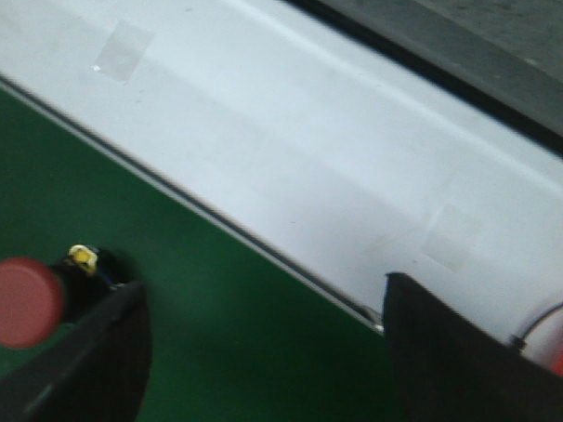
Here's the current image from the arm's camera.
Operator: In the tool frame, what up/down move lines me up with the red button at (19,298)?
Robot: Move 3.9 centimetres down.
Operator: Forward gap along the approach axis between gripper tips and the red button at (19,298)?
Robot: Still 6.5 centimetres.
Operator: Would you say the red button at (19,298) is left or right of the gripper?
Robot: Looks like left.
